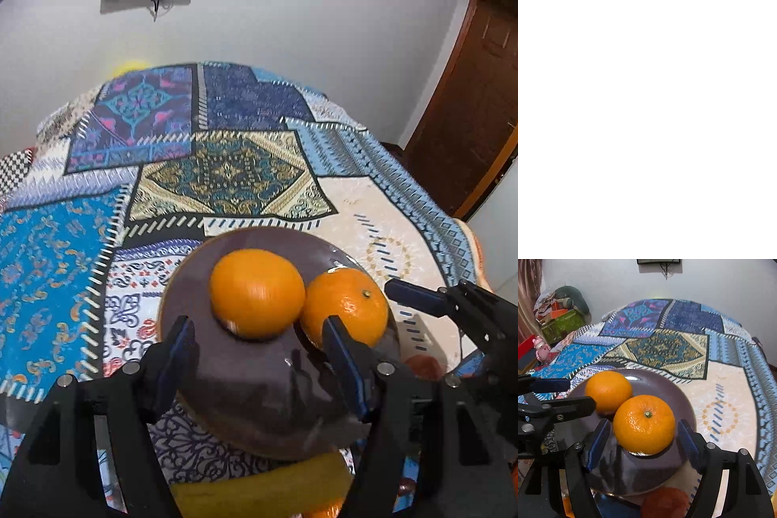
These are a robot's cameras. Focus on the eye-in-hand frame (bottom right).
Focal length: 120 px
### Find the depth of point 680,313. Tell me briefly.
That's 379 mm.

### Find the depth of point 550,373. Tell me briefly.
That's 245 mm.

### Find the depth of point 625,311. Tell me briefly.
That's 417 mm.

